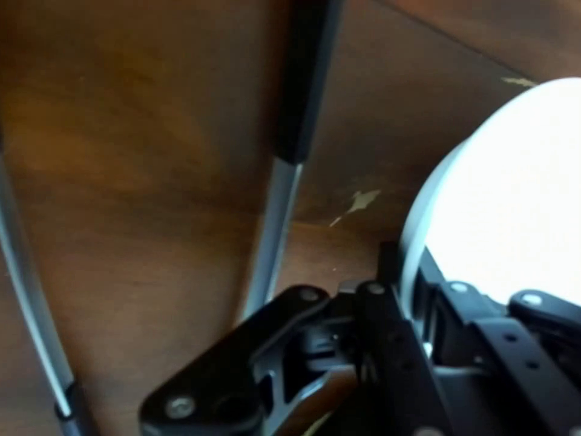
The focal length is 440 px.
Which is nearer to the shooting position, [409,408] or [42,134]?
[409,408]

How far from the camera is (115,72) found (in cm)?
12.8

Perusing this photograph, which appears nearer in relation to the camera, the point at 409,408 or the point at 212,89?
the point at 409,408

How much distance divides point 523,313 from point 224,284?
0.097 m

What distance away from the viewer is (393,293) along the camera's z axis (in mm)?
123

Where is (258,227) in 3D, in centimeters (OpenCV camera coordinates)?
(-1.1, 0.4, 15.9)

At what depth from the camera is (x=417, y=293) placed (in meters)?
0.141

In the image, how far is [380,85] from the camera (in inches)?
6.32

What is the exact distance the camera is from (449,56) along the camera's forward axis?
0.168m

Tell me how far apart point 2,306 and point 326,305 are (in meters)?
0.096

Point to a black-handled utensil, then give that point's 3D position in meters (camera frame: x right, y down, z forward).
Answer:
[305,79], at (0.005, -0.042, 0.135)

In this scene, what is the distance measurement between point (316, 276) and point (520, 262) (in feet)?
0.315

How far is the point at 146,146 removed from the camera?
13.7cm

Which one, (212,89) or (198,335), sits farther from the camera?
(198,335)

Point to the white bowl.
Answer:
(541, 194)

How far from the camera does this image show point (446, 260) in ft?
0.587

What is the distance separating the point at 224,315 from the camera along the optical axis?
164mm

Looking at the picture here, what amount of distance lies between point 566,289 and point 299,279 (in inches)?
5.20

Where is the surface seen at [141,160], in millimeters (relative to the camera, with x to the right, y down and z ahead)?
(-45, -17, 138)
